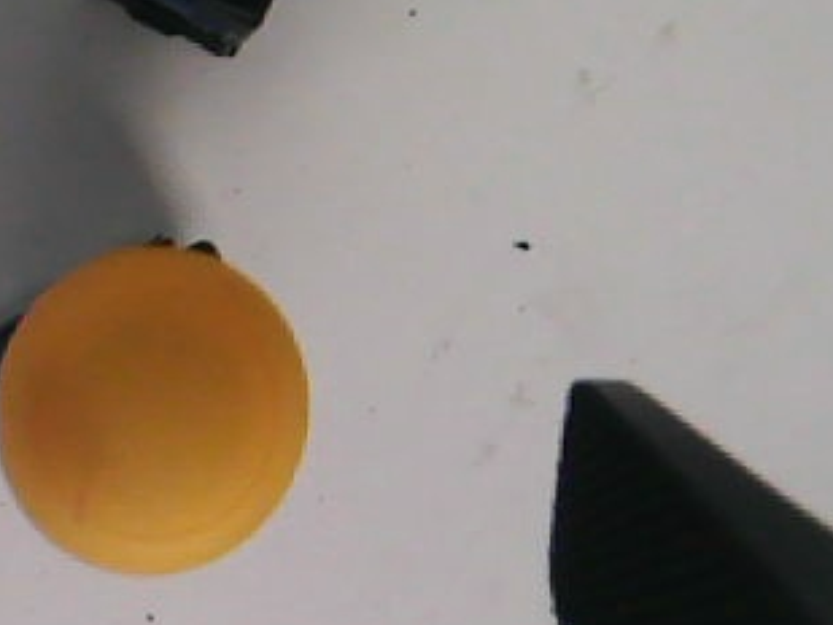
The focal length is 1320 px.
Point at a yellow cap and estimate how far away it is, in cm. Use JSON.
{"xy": [152, 375], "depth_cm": 16.3}
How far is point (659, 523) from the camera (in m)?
0.095
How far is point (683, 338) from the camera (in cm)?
26.0
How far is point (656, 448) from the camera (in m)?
0.098
